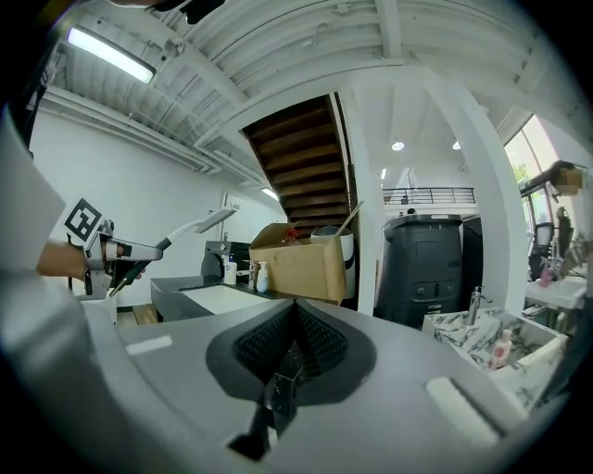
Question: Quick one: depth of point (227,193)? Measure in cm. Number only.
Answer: 292.0

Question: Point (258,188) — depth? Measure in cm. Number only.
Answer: 327.1

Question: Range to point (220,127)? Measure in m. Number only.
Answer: 1.409

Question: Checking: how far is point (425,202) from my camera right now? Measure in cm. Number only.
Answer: 456.7

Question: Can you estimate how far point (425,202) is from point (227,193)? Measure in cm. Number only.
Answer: 711.5

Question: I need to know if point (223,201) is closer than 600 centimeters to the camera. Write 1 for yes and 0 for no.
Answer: 1

